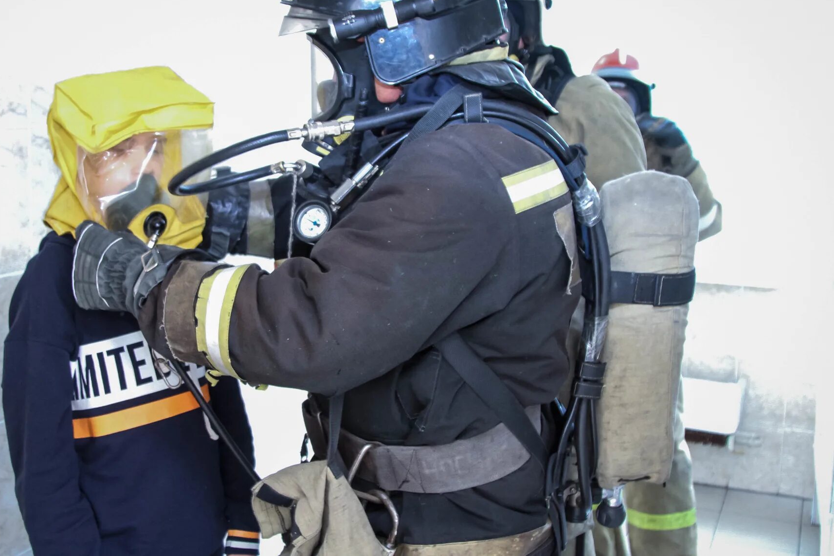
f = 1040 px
camera range to the black firefighting glove at (x=118, y=268): 4.9 ft.
the red helmet at (x=625, y=80) z distance from camera: 8.8 ft.
the black firefighter helmet at (x=523, y=19) vs the black rubber hose at (x=215, y=421) closest: The black rubber hose.
